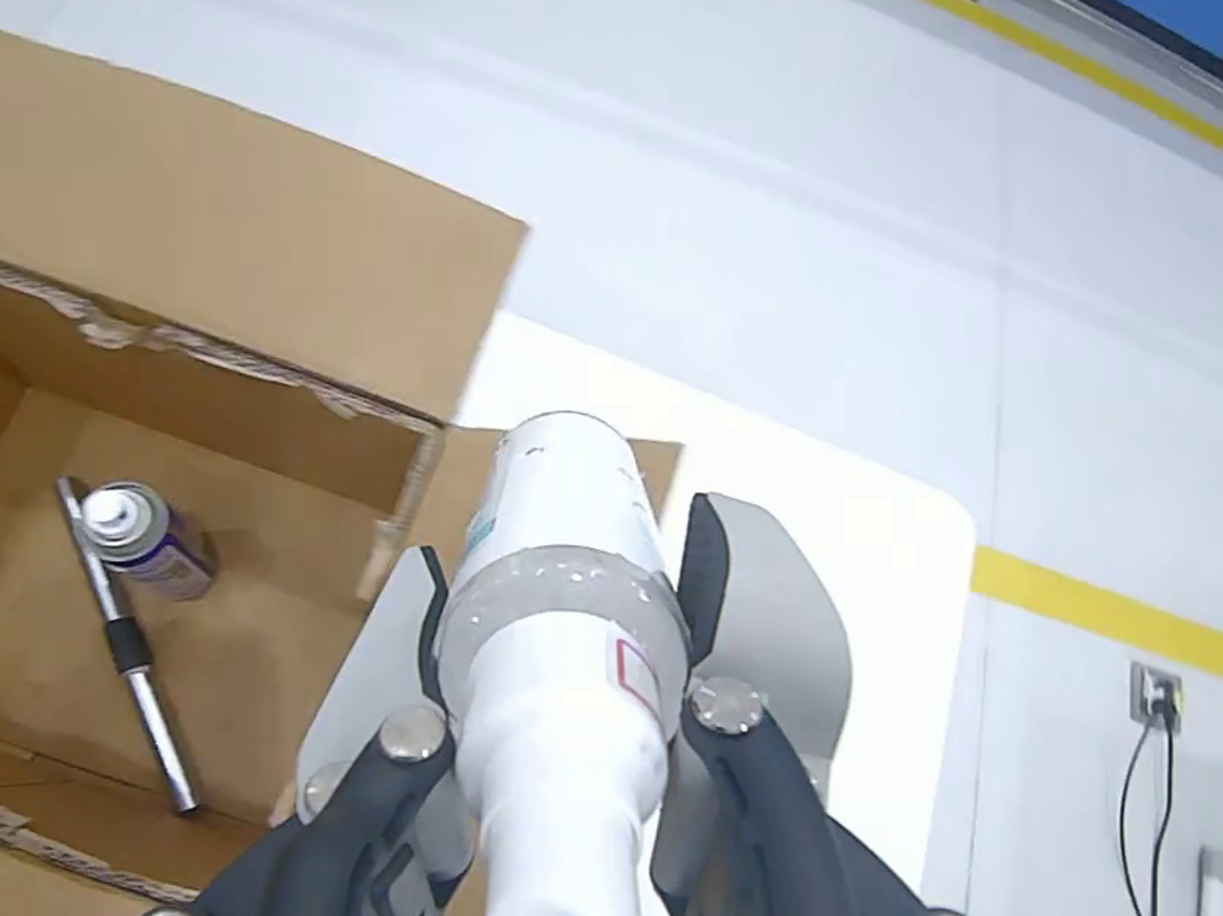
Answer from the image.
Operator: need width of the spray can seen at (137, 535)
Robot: 0.042 m
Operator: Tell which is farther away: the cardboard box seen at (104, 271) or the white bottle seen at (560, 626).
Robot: The cardboard box
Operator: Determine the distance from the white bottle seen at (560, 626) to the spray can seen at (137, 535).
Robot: 0.351 m
